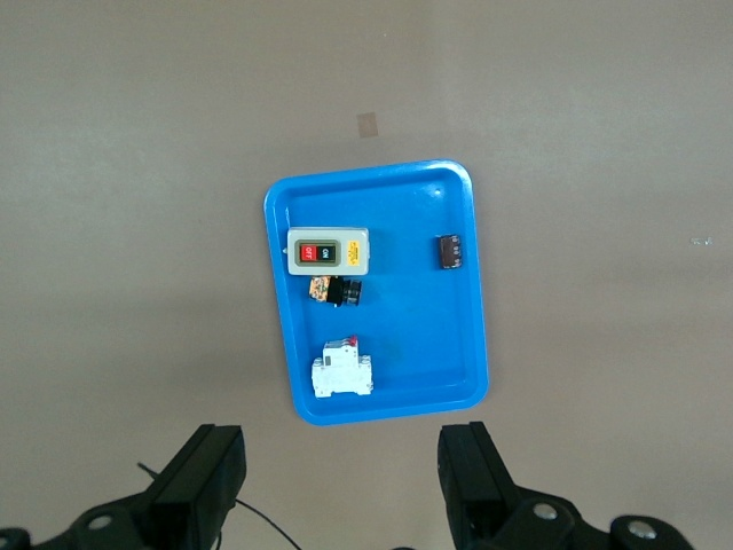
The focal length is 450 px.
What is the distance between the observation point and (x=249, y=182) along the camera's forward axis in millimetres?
582

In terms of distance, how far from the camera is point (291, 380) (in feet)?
1.95

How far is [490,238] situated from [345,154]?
223 millimetres

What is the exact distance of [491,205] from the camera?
1.933 feet

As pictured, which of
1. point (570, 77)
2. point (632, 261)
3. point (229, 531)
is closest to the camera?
point (570, 77)

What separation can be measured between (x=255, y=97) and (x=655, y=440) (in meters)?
0.74

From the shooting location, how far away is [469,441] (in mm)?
173

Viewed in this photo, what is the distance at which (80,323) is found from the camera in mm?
611

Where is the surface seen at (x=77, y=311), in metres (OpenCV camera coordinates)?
(-0.404, 0.043, 0.608)

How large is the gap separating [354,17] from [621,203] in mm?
423

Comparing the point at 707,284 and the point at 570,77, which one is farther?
the point at 707,284

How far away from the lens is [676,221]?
59.4 cm

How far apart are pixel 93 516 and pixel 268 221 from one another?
1.508 feet

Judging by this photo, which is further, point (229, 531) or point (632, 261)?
point (229, 531)

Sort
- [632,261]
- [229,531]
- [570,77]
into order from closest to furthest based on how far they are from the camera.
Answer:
[570,77], [632,261], [229,531]

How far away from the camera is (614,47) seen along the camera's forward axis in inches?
21.98

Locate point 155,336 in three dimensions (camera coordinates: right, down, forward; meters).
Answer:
(-0.299, 0.078, 0.614)

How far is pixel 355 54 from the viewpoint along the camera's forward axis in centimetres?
55.8

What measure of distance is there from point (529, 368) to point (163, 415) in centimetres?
52.7

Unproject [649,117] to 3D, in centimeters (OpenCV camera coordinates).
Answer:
(36.4, -21.1, 57.2)

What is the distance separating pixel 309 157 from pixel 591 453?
0.58m

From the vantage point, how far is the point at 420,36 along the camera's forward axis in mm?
555

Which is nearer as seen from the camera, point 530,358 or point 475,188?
point 475,188
